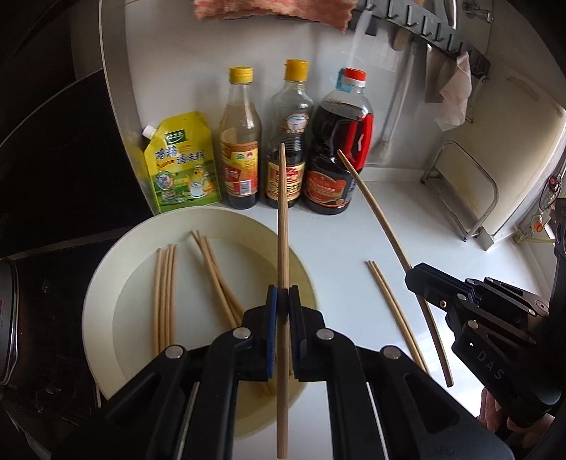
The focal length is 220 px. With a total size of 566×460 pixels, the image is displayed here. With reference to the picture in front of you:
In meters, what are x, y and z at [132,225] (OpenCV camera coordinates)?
(-0.277, -0.020, 0.332)

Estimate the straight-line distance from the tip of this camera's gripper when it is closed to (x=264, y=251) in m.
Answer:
0.171

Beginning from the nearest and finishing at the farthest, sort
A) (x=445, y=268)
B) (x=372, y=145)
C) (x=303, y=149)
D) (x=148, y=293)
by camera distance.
(x=148, y=293) → (x=303, y=149) → (x=445, y=268) → (x=372, y=145)

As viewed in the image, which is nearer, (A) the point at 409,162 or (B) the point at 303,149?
(B) the point at 303,149

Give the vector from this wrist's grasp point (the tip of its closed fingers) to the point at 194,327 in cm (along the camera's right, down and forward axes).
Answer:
(-10.9, 7.8, 10.6)

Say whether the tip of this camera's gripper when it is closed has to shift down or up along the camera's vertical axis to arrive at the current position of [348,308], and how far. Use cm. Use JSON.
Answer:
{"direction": "down", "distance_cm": 6.9}

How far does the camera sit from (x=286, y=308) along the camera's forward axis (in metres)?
0.116

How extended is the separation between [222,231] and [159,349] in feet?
0.613

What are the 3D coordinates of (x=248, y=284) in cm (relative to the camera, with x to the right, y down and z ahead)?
(-4.6, 6.4, 28.0)

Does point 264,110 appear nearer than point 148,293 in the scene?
No

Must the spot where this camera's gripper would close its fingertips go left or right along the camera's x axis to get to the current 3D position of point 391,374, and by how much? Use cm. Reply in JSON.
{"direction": "right", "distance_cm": 3.7}

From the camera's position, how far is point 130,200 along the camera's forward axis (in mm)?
294

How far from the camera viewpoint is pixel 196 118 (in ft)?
0.980

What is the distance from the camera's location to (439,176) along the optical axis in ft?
1.670

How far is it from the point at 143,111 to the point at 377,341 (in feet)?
1.671

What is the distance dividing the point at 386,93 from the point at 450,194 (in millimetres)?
350

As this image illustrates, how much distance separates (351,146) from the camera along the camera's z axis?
303mm

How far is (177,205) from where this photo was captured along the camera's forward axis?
37.2 centimetres

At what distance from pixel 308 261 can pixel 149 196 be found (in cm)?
29.6

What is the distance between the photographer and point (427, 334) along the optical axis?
0.869 feet

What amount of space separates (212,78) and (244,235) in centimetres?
25.2

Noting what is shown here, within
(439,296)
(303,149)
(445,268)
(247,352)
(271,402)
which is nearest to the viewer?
(247,352)

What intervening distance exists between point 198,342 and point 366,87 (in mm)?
486

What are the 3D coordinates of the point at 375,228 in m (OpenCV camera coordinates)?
(0.180, -0.016, 0.394)

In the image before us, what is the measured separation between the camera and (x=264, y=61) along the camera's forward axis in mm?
253

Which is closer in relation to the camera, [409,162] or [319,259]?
[319,259]

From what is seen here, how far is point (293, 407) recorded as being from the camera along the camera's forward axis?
20.2 centimetres
